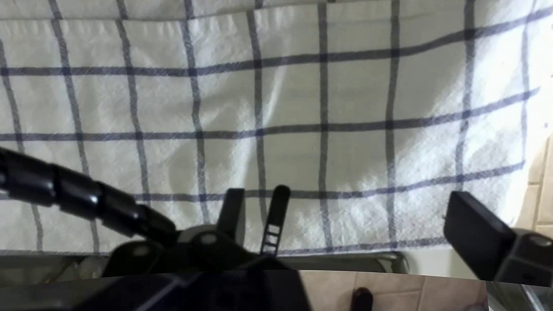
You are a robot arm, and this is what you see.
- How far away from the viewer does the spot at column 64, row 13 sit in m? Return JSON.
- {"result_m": 0.205}
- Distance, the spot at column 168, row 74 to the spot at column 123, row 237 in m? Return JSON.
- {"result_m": 0.108}
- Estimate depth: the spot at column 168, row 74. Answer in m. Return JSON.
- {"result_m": 0.212}
